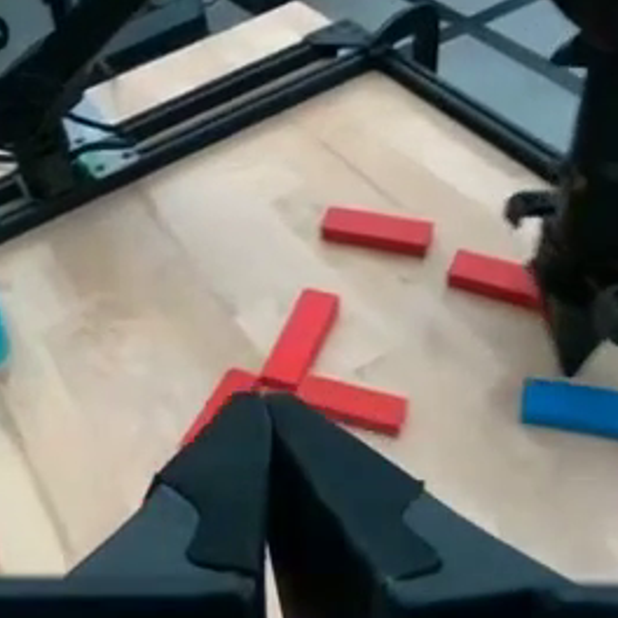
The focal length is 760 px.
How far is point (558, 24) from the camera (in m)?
2.291
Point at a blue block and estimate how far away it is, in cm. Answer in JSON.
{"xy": [586, 410], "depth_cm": 49.0}
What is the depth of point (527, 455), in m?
0.491
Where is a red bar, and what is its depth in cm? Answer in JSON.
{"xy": [373, 410], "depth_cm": 51.6}
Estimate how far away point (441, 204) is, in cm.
65.8
